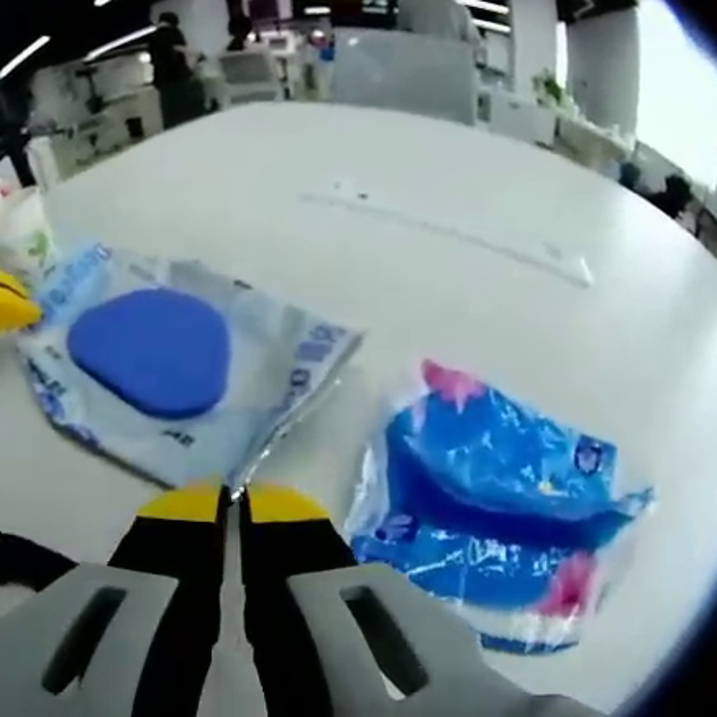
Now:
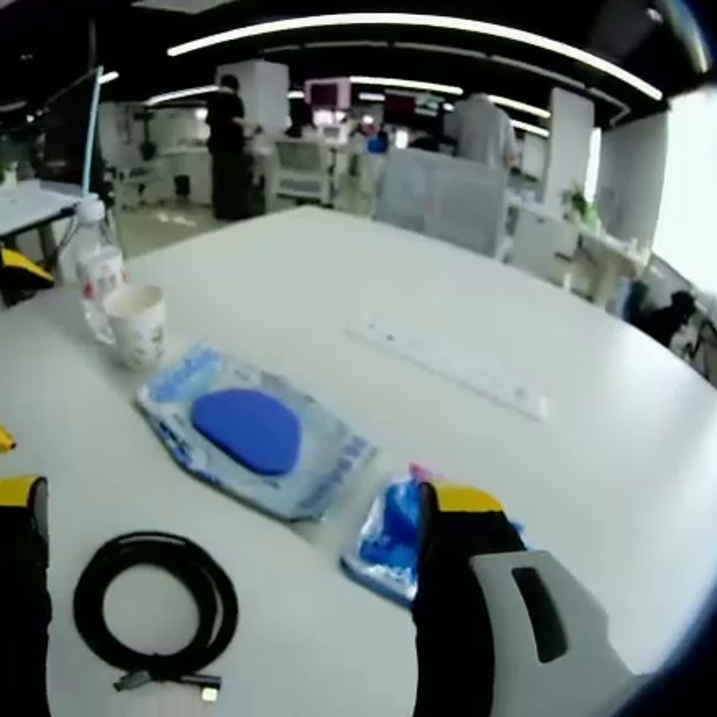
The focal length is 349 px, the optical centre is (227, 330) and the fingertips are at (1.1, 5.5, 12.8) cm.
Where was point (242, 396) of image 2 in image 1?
[139, 300]
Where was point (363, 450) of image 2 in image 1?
[333, 345]
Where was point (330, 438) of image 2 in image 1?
[277, 340]
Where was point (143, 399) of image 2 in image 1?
[16, 334]
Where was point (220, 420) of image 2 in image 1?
[104, 343]
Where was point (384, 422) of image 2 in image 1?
[369, 300]
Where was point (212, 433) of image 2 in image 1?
[91, 365]
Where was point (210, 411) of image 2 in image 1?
[90, 331]
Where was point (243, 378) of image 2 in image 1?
[145, 276]
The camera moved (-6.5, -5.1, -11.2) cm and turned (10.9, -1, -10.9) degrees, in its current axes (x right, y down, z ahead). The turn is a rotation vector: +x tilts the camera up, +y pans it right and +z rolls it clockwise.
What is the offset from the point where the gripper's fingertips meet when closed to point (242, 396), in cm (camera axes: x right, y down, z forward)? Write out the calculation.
Same point in image 1: (139, 300)
Lens distortion: small
Corrected for the turn = (139, 300) rotated by (-10.9, 1, 10.9) degrees = (147, 351)
Parallax in x = 147 − 242 = -95 px
Pixels from centre = 147 − 227 = -80 px
Depth = (focal length × move right − pixels from centre × move ahead) ÷ parallax = (349 × (-6.5) − (-80) × (-11.2)) ÷ (-95) = (-2268.5 − 896) ÷ (-95) = -3164.5 ÷ (-95) = 33.3 cm
Right of the camera = (x − centre x) × depth ÷ focal length = (242 − 227) × 33.3 ÷ 349 = 1.4 cm
Down from the camera = (y − centre y) × depth ÷ focal length = (396 − 330) × 33.3 ÷ 349 = 6.3 cm
From the fingertips = (right, down, depth) − fingertips = (1.4, 6.3, 33.3) − (1.1, 5.5, 12.8) = (0.3, 0.8, 20.5) cm
Between the fingers? no
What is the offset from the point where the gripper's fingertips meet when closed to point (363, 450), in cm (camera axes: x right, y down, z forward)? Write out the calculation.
Same point in image 1: (333, 345)
Lens distortion: too large to triangulate
Depth ≈ 26.2 cm
Right of the camera ≈ 11.2 cm
Down from the camera ≈ 9.9 cm
From the fingertips = (right, down, depth) − fingertips = (11.2, 9.9, 26.2) − (1.1, 5.5, 12.8) = (10.1, 4.4, 13.4) cm
Between the fingers? no
